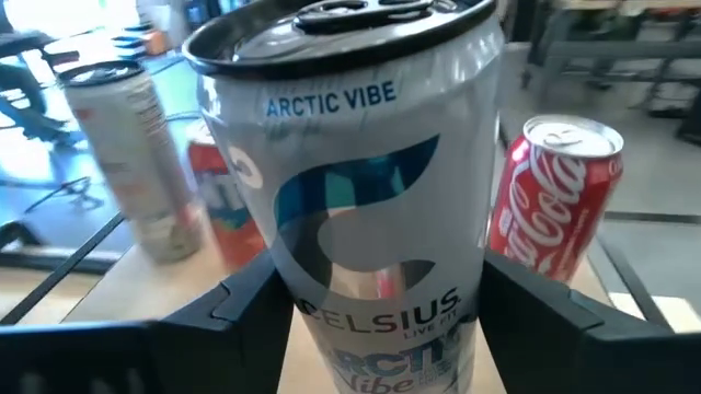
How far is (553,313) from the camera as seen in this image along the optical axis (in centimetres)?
6.7

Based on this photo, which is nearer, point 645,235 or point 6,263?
point 6,263

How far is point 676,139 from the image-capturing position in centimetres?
252.3

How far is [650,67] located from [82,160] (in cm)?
472.8

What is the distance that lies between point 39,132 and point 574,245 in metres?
3.637

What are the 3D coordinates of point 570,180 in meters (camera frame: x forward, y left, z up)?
(0.198, -0.120, 0.010)

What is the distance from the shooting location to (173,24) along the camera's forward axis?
4.820 m

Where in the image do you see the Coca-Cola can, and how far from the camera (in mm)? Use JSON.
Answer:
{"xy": [559, 197], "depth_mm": 205}

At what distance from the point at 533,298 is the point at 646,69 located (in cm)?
412.8

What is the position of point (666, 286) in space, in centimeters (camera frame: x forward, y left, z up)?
(149.0, -130.8, -37.1)

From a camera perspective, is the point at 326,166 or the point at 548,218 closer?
the point at 326,166

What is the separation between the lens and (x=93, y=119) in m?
0.224

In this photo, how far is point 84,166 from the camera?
2526mm

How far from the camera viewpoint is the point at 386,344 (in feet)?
0.270

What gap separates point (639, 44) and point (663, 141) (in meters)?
0.799

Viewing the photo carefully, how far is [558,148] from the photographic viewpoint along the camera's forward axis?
203 mm

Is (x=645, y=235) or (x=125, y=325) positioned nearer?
(x=125, y=325)

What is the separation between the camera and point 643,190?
6.640 feet
